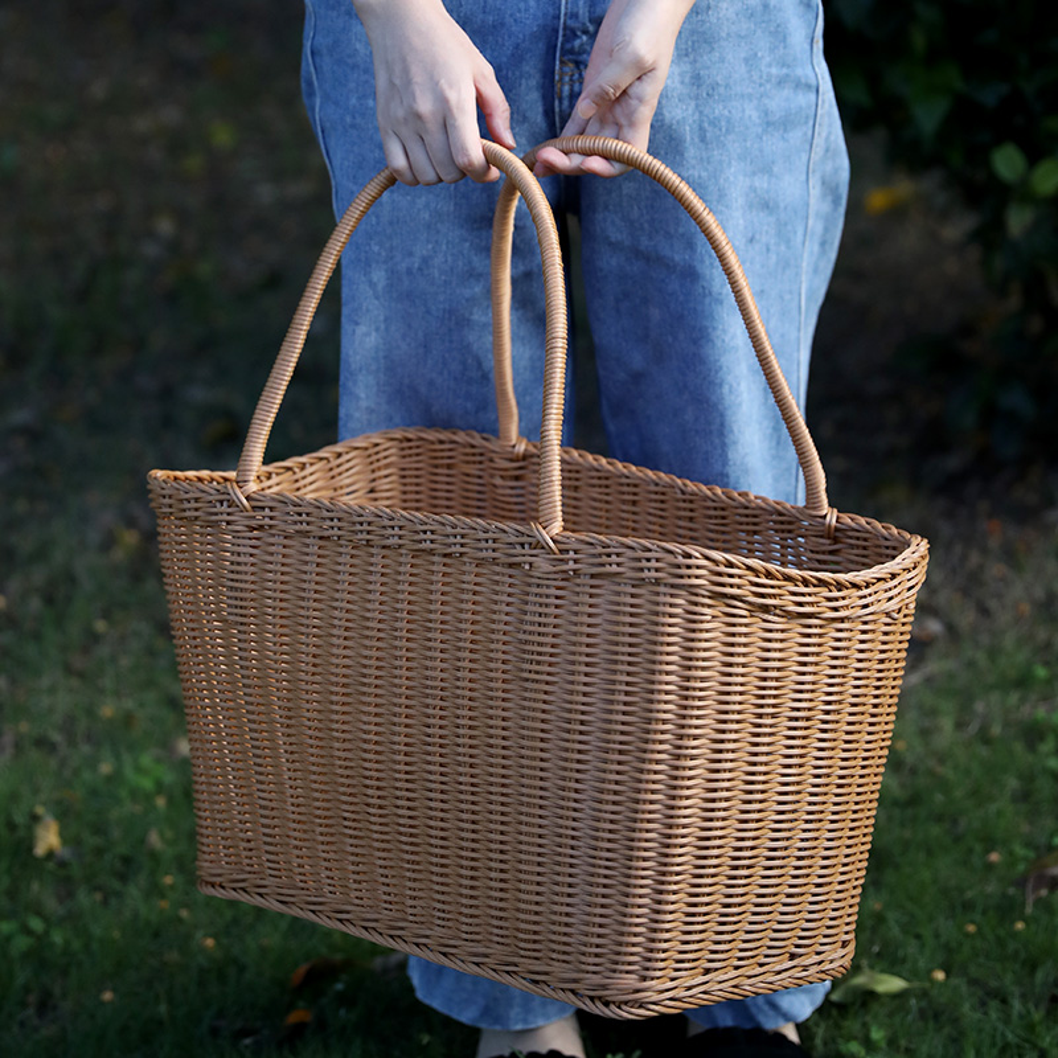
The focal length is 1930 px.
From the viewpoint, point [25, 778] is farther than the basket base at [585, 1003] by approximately 506mm.
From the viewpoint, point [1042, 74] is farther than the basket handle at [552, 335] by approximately 619mm.
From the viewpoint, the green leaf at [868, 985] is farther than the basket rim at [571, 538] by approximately 282mm.
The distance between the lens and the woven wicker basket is 988mm.
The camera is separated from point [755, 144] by 1101mm.
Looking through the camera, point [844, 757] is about 1017mm away.
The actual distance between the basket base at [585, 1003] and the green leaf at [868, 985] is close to 308mm.
